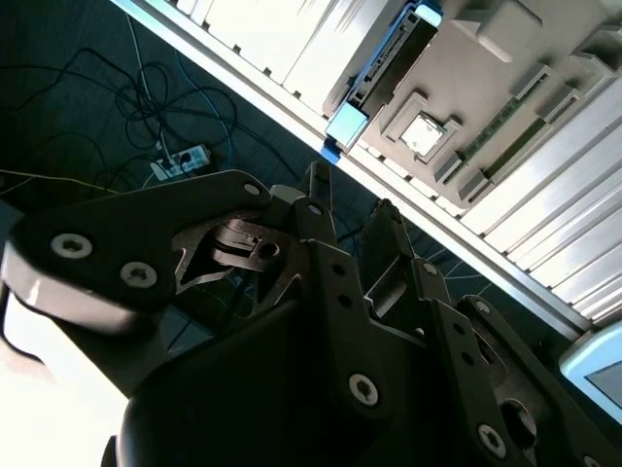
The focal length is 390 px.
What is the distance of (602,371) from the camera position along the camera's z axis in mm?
504

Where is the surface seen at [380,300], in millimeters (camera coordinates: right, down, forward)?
(24, 23, 130)

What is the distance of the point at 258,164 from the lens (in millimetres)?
1380

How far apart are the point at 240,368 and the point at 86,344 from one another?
27 millimetres

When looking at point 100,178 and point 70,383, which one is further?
point 100,178

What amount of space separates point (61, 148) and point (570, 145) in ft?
5.368

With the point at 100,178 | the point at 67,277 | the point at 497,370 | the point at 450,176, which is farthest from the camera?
the point at 100,178

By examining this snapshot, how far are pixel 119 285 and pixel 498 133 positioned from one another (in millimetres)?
417

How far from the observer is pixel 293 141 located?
1.320 meters

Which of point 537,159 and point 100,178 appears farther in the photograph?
point 100,178

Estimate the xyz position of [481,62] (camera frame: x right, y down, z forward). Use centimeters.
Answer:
(16.7, -16.4, 37.1)

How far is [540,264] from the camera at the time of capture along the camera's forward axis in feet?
1.574

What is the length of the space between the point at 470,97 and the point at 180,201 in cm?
37.5

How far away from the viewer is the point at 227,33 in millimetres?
404

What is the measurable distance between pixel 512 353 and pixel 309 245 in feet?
0.212

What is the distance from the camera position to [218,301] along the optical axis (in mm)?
1734

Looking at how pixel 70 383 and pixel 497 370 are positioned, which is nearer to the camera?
pixel 70 383

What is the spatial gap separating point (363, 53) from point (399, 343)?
36.4 centimetres

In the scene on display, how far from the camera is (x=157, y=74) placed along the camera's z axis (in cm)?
127.2

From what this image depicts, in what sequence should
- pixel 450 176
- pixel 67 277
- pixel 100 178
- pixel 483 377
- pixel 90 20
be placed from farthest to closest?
pixel 100 178, pixel 90 20, pixel 450 176, pixel 483 377, pixel 67 277

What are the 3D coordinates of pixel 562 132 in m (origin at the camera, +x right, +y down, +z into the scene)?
(0.264, -0.103, 0.398)

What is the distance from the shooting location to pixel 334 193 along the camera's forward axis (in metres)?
1.394

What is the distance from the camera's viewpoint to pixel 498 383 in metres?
0.105
